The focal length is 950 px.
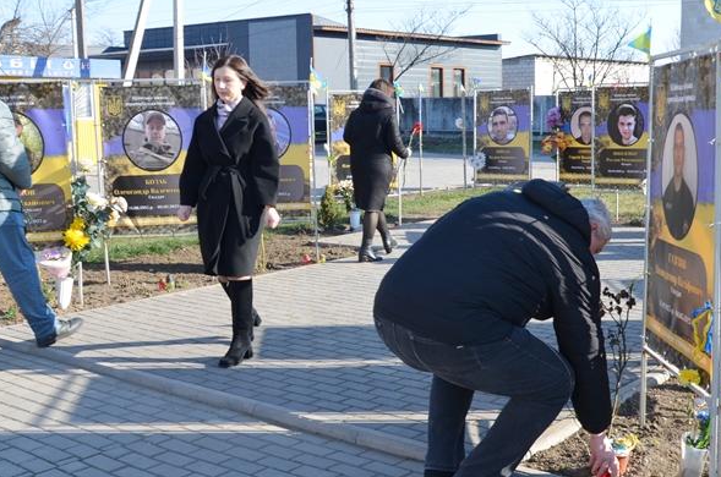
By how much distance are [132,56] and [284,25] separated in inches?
1102

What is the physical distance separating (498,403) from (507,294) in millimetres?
2088

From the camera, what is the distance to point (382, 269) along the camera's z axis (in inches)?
400

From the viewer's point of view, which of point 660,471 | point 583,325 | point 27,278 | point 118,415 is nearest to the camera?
point 583,325

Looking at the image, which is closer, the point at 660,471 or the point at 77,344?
the point at 660,471

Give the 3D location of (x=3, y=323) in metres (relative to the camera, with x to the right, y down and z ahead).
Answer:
(-2.85, 0.68, 7.90)

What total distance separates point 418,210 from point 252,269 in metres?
10.0

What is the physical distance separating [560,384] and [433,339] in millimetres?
564

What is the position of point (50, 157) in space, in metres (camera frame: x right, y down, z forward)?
(-2.98, -0.79, 9.47)

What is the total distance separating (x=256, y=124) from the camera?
6421mm

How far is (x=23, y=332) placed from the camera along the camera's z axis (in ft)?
24.9

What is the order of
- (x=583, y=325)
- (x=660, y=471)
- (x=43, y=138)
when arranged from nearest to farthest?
(x=583, y=325) < (x=660, y=471) < (x=43, y=138)

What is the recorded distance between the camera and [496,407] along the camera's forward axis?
18.3 feet

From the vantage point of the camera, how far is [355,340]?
7194mm

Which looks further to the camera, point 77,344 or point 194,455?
point 77,344

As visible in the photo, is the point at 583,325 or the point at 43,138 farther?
the point at 43,138

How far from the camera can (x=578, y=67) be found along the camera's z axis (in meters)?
48.0

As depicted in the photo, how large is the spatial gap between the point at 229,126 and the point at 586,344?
11.1ft

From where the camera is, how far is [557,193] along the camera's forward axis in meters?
3.88

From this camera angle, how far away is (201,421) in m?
5.48

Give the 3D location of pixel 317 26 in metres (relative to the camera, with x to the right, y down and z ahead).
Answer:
(-2.12, -10.65, 47.75)

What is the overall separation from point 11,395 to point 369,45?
45274 millimetres

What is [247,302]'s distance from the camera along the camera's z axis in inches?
259
